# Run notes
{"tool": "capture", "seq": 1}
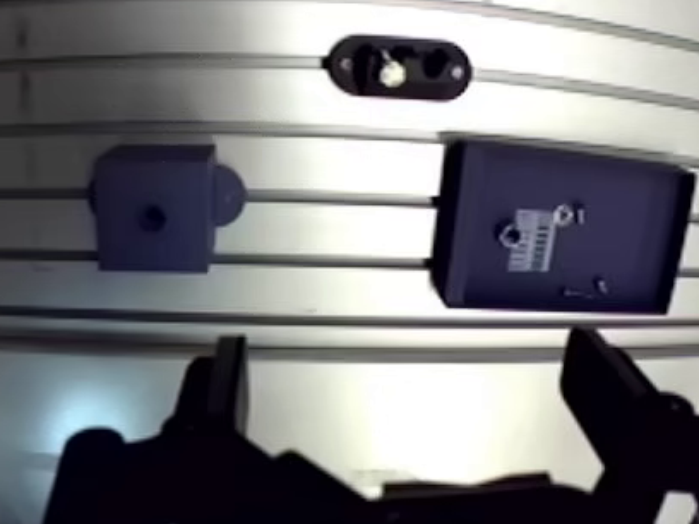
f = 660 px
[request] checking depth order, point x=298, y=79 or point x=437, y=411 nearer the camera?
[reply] Point x=298, y=79.
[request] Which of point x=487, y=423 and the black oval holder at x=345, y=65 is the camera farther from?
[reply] Point x=487, y=423.
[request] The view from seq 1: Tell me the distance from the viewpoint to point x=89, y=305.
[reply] 49.8 centimetres.
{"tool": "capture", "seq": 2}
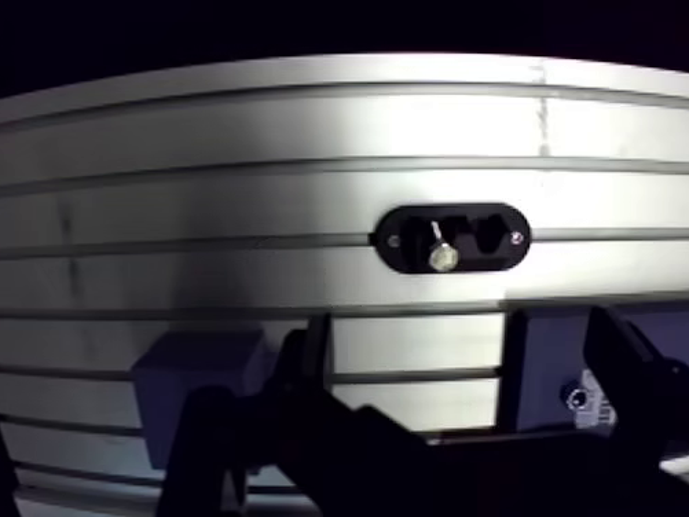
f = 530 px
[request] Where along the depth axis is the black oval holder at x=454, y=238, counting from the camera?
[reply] 31.3 centimetres.
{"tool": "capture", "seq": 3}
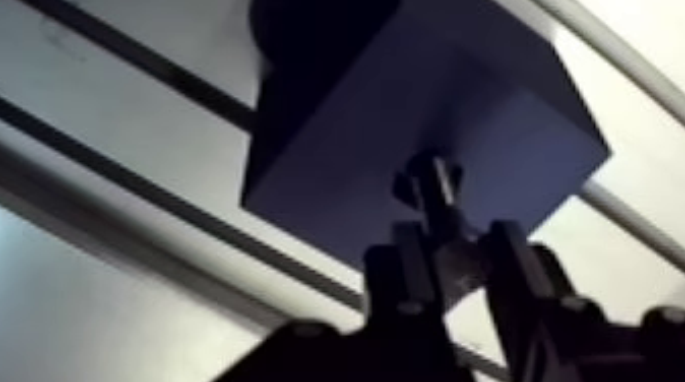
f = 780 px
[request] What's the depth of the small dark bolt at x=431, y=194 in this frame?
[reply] 19.2 centimetres.
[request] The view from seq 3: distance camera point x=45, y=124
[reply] 28.8 centimetres.
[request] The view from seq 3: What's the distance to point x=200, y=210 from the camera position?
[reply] 31.1 centimetres.
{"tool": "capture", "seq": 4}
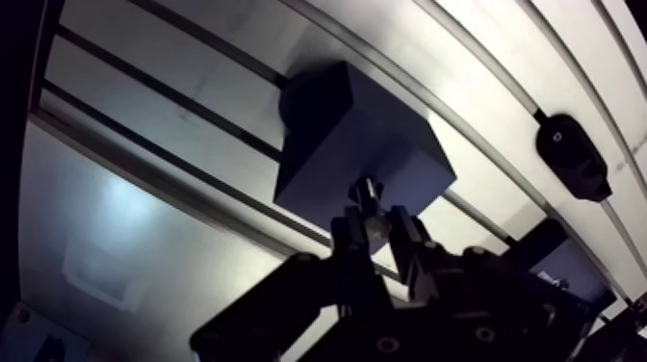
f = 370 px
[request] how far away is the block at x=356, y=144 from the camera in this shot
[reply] 18.5 centimetres.
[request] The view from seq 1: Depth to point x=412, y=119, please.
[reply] 48.0 centimetres.
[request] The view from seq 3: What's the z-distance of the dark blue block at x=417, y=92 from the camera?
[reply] 19.5 centimetres.
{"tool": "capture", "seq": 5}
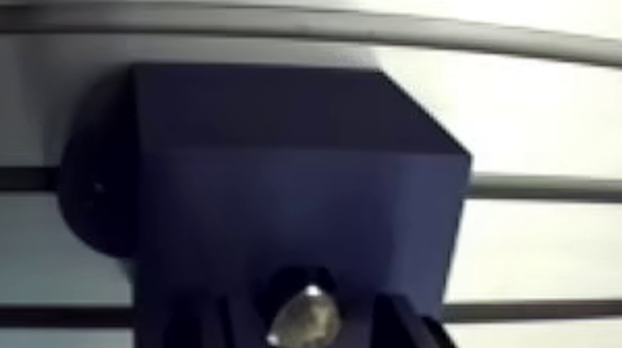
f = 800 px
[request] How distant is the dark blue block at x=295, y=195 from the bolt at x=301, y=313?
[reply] 2.6 centimetres.
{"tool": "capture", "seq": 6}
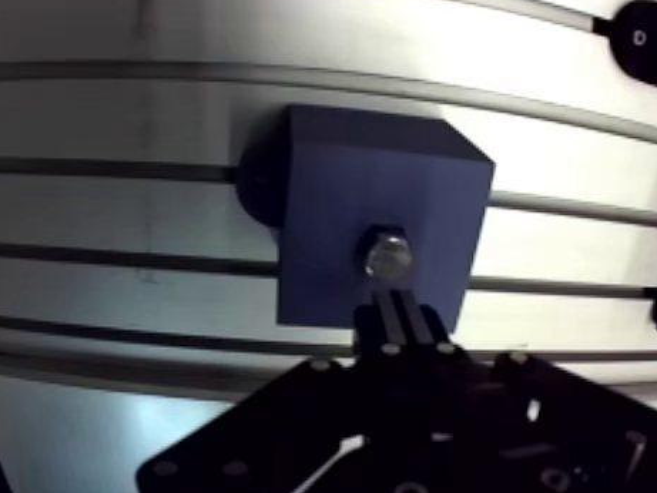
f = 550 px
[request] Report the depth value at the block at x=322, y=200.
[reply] 19.4 centimetres.
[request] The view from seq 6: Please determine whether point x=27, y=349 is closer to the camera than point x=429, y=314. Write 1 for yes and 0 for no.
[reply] 0
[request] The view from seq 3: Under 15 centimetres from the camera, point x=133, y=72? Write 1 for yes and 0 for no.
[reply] 0
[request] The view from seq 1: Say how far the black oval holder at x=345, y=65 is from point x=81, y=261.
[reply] 25.3 centimetres.
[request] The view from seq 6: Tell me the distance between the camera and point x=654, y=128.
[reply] 27.0 centimetres.
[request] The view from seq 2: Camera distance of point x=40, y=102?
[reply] 34.0 centimetres.
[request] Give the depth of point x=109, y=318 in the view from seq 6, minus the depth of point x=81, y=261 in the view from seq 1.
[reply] -19.9 centimetres.
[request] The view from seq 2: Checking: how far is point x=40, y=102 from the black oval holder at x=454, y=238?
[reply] 31.7 centimetres.
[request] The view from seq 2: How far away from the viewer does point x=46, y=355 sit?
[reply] 38.0 centimetres.
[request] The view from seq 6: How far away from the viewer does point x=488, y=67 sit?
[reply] 24.5 centimetres.
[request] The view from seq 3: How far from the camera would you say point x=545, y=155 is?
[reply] 20.6 centimetres.
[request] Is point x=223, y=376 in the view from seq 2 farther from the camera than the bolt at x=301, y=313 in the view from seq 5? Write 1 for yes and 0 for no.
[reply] 1
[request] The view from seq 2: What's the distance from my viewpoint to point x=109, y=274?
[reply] 36.5 centimetres.
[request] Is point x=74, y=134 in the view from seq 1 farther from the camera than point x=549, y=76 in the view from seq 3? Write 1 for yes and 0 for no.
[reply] 1
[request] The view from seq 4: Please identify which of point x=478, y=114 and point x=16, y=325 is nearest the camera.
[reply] Point x=478, y=114.
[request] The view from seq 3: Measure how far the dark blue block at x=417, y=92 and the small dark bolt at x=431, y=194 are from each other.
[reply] 2.6 centimetres.
